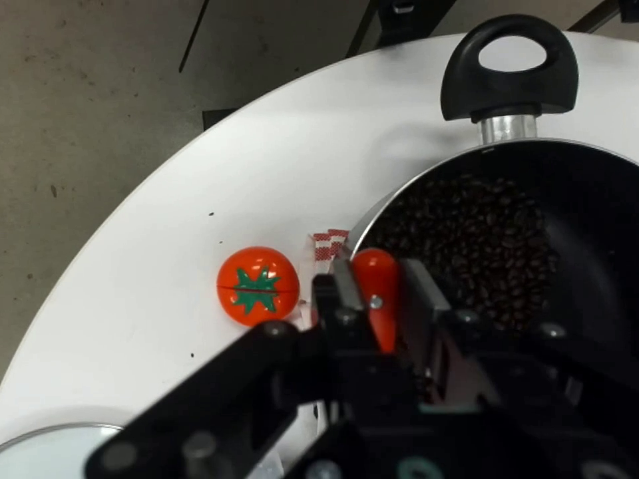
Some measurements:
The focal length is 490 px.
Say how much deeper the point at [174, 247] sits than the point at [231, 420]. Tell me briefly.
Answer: 274 mm farther.
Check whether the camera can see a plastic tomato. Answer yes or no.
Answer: yes
